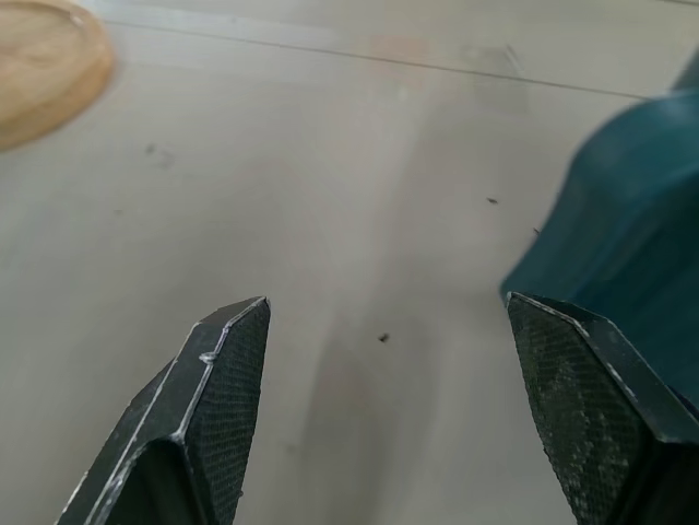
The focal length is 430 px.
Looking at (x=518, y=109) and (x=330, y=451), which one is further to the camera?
(x=518, y=109)

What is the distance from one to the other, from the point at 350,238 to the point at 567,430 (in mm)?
97

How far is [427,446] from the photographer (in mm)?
112

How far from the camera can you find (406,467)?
109mm

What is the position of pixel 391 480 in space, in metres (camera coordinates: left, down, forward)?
(-0.012, 0.055, 0.107)

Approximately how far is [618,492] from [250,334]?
6.7 centimetres

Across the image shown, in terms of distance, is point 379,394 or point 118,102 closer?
point 379,394

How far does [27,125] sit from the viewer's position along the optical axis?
0.590ft

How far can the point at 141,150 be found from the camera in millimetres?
186

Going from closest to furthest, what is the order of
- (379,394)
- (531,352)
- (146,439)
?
(146,439)
(531,352)
(379,394)

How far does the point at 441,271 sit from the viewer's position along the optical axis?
14.6 centimetres

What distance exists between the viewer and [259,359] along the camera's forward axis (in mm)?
93

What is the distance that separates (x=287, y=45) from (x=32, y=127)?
0.13 meters

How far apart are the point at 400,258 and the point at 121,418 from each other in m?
0.10

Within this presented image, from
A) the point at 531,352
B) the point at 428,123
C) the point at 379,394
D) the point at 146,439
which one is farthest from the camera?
the point at 428,123

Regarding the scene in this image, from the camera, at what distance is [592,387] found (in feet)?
0.22

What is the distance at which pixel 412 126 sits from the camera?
19.8cm

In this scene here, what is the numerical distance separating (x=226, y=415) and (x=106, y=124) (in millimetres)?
180

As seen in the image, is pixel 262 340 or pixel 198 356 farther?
pixel 262 340

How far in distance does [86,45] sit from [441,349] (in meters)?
0.21

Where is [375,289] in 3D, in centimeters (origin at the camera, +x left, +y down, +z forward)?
(-1.0, 0.9, 14.2)

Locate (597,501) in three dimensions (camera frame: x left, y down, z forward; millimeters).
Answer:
(-39, 36, 65)

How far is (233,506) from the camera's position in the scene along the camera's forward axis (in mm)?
72
